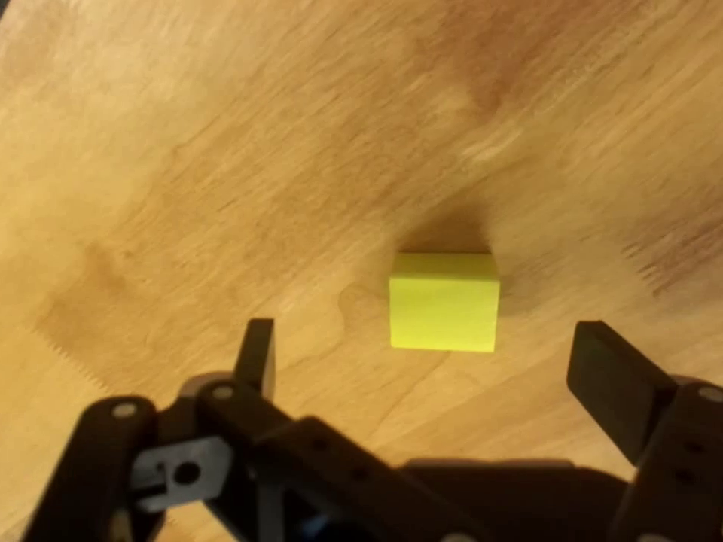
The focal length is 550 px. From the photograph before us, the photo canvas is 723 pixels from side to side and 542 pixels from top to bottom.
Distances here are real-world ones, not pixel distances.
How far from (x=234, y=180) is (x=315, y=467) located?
0.138 m

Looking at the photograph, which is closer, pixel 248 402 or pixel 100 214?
pixel 248 402

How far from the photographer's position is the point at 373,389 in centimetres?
23.7

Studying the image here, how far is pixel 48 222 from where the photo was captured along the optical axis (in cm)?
22.2

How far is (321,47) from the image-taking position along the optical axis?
0.573 ft

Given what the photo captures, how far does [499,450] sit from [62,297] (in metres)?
0.205

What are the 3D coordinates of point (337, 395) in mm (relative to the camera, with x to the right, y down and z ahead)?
(-11, 55, 242)

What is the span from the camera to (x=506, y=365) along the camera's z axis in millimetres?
222

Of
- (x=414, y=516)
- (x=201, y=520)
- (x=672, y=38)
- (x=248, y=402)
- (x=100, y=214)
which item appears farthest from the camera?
(x=201, y=520)

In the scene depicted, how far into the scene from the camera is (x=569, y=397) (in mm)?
225

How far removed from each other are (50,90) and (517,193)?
0.556ft

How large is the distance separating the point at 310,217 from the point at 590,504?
0.138 meters

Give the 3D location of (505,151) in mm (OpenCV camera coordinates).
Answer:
(46, -38, 183)

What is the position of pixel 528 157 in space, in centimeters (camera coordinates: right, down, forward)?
(5.3, -3.6, 18.2)

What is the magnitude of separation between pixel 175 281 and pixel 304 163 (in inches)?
3.09

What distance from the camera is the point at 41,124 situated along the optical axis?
0.201 m

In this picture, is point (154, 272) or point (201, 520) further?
point (201, 520)

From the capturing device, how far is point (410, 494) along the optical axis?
0.256 ft

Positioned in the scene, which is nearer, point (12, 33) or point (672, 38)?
point (672, 38)

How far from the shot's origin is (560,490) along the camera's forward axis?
0.092 m

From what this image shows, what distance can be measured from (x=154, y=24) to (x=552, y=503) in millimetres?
178

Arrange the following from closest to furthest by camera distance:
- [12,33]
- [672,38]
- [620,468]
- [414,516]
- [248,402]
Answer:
1. [414,516]
2. [248,402]
3. [672,38]
4. [12,33]
5. [620,468]

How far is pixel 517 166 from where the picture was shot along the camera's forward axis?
18.4 cm
